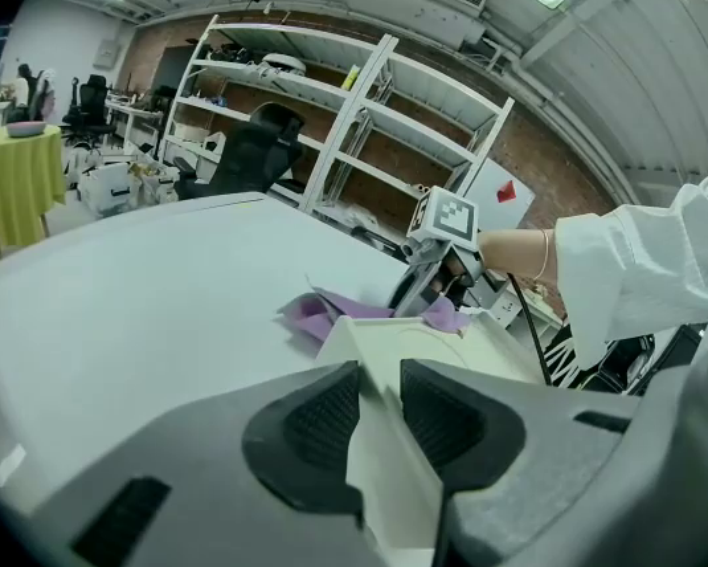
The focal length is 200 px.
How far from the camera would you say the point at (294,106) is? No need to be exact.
around 178 cm
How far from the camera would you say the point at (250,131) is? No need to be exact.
around 79 cm
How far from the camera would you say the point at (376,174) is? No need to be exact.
around 137 cm
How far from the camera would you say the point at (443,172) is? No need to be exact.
around 178 cm
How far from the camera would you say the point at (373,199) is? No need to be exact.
around 207 cm
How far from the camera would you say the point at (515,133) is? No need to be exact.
around 142 cm
